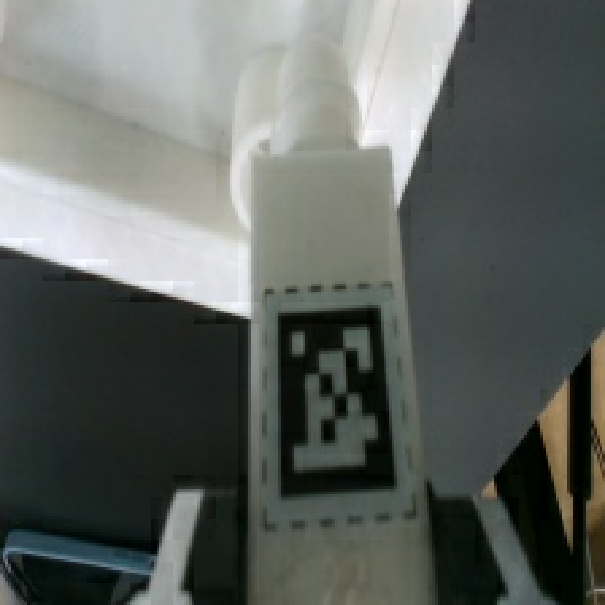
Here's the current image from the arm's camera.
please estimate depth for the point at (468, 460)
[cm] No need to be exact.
around 31 cm

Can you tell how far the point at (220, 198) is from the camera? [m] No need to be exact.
around 0.17 m

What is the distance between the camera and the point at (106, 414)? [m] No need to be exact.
around 0.27 m

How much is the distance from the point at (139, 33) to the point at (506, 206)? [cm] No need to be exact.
around 16 cm

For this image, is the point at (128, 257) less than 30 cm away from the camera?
yes

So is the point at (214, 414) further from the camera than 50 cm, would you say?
no

